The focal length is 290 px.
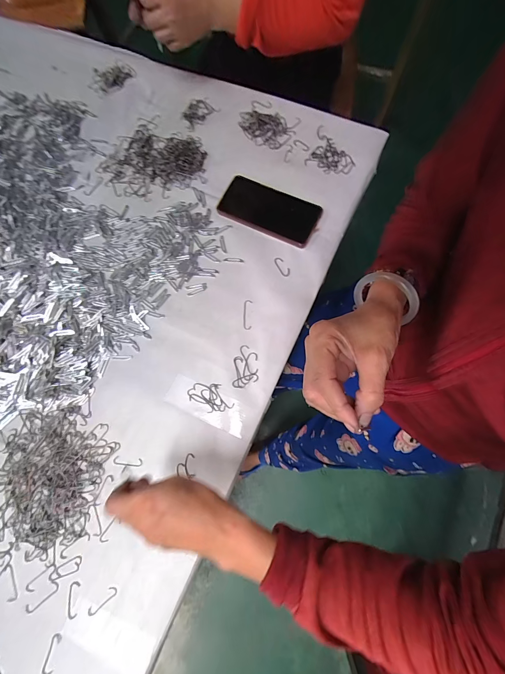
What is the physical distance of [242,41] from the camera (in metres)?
0.470

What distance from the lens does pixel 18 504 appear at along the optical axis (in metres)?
0.401

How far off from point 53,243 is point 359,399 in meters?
0.526

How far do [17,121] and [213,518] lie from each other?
0.742 m

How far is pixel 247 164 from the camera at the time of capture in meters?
0.502

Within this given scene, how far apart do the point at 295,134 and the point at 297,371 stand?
17.08 inches

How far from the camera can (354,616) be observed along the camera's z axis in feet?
0.755

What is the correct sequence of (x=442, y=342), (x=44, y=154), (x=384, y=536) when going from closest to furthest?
(x=442, y=342), (x=44, y=154), (x=384, y=536)

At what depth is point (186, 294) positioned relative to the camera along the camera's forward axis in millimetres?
463

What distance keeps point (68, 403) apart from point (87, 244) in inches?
10.34

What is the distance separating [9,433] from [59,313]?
0.190 metres

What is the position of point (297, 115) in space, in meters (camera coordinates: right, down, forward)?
(0.083, -0.403, 0.522)

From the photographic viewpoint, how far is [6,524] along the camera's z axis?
0.397m

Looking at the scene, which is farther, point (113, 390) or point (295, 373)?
point (295, 373)

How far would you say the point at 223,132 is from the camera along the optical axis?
0.519 meters

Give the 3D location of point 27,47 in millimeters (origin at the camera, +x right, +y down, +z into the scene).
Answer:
(-434, -556, 551)

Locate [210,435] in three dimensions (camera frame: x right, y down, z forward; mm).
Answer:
(-60, 142, 412)

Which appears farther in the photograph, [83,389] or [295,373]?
[295,373]

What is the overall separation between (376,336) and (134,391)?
1.152 ft

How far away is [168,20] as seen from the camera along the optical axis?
1.322ft

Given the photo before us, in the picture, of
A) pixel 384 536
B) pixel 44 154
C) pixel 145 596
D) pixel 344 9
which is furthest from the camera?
pixel 384 536

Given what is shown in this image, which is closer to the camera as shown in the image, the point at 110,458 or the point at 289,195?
the point at 110,458

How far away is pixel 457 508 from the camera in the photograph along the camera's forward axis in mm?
1076
